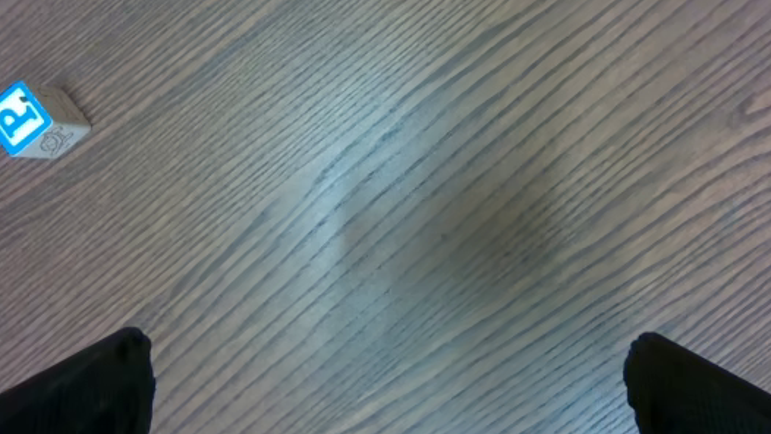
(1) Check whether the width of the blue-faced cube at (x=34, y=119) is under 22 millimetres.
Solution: no
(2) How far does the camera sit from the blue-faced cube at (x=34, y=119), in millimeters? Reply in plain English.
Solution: Estimated at 249 millimetres.
